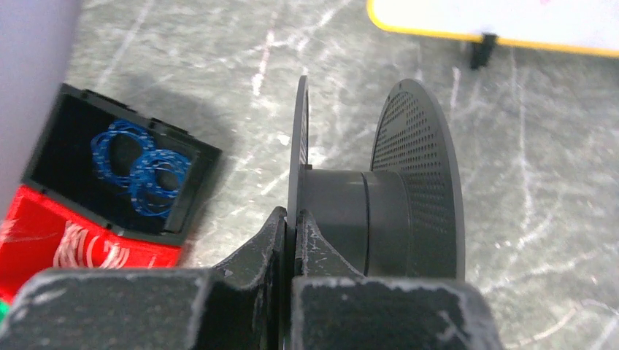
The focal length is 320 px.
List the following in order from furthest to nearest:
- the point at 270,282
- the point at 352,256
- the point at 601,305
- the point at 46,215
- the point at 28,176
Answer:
the point at 46,215 → the point at 28,176 → the point at 601,305 → the point at 352,256 → the point at 270,282

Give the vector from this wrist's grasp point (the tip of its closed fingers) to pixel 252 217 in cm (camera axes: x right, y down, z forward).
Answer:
(-6.1, 3.1, 22.6)

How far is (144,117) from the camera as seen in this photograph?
321 millimetres

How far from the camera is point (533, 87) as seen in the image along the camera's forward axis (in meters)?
0.331

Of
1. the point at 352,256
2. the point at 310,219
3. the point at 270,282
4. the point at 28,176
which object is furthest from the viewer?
the point at 28,176

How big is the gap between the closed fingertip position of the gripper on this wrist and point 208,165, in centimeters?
23.4

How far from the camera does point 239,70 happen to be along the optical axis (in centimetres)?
39.0

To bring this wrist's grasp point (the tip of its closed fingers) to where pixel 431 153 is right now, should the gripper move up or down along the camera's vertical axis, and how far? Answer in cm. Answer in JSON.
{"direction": "up", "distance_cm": 2.9}

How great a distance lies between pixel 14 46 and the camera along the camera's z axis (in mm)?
389

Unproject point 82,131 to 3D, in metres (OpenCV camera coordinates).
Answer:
(-0.271, -0.054, 0.374)

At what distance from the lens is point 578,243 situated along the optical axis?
12.44 inches

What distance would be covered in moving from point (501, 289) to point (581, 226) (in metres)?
0.102

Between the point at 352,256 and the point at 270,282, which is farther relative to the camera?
the point at 352,256

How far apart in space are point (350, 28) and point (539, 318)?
37.4cm

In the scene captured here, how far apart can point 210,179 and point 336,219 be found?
0.812ft

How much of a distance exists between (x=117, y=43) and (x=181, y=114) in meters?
0.142

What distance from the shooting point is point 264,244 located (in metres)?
0.097

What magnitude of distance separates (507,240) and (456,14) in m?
0.237

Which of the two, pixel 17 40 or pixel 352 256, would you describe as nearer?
pixel 352 256

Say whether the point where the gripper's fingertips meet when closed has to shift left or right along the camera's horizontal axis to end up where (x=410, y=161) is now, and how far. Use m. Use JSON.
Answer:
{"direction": "right", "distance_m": 0.064}

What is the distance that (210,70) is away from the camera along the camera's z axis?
0.396 metres

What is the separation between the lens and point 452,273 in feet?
0.407

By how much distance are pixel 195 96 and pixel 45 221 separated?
0.764ft

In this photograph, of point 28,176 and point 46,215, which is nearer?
point 28,176

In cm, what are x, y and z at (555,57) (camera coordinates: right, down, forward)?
(26.1, -12.6, 32.9)

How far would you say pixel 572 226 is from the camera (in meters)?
0.318

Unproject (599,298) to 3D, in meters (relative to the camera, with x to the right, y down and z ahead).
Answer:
(0.289, 0.121, 0.310)
